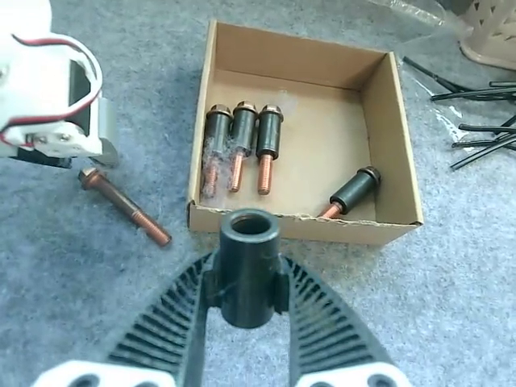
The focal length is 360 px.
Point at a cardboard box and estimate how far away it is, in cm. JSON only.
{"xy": [344, 124], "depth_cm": 32.4}
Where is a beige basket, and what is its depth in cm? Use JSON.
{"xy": [492, 42], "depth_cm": 38.0}
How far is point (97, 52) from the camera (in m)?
0.303
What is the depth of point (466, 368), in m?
0.257
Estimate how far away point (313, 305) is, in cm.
10.3
